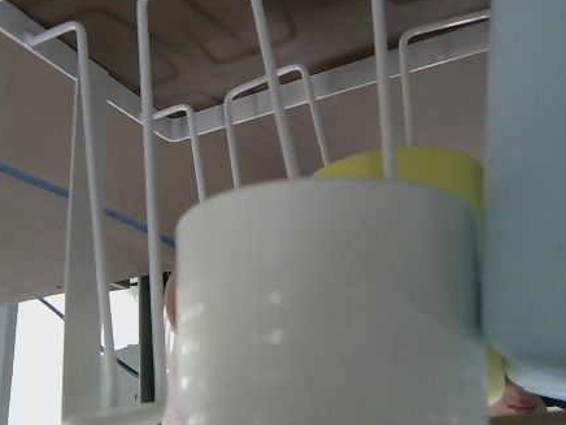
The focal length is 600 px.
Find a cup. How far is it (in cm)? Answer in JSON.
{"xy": [331, 345], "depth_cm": 9.5}
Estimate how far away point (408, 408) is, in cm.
9.5
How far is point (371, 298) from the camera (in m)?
0.10
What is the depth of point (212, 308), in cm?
10.8
